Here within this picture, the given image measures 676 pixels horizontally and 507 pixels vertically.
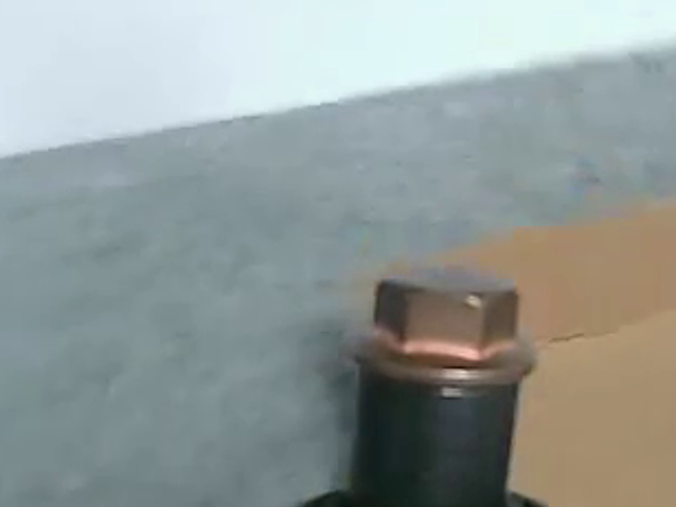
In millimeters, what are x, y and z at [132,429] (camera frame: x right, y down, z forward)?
(-63, 54, 313)

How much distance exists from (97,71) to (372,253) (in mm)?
140

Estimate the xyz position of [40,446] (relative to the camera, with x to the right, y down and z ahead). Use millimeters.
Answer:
(-91, 60, 317)

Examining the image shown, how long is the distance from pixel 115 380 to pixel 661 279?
17.6 centimetres

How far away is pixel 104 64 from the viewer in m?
0.407

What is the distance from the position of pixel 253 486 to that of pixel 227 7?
19.1 centimetres

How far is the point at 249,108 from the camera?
1.378 ft

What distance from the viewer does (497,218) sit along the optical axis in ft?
1.134

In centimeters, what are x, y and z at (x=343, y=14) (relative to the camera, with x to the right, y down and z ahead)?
(0.3, -9.2, 39.3)

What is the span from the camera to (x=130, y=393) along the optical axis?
32.5 cm

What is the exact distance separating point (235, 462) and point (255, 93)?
0.572 ft

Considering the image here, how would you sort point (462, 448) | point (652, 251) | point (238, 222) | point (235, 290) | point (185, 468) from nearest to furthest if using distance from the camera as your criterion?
1. point (462, 448)
2. point (652, 251)
3. point (185, 468)
4. point (235, 290)
5. point (238, 222)

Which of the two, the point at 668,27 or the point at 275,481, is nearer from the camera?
the point at 275,481

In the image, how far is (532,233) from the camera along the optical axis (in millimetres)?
262

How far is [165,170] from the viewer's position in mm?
407

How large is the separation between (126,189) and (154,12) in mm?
68

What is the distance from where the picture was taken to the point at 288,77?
410 mm

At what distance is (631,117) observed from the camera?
371 millimetres

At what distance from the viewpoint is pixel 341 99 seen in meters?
0.416

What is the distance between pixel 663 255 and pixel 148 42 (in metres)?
0.222

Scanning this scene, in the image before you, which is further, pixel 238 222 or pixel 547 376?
pixel 238 222

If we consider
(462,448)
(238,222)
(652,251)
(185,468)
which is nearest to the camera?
(462,448)

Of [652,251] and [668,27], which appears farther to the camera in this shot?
[668,27]
